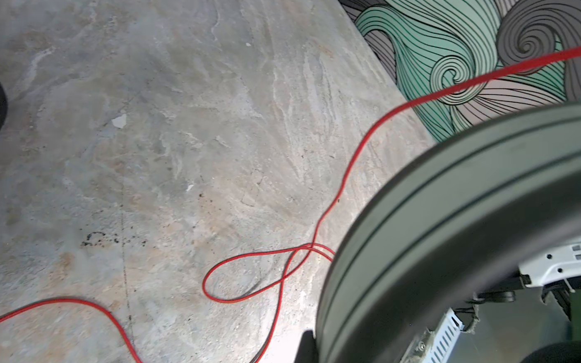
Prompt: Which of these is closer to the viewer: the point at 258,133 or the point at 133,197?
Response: The point at 133,197

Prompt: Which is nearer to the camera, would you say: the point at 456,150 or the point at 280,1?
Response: The point at 456,150

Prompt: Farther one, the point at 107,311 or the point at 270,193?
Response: The point at 270,193

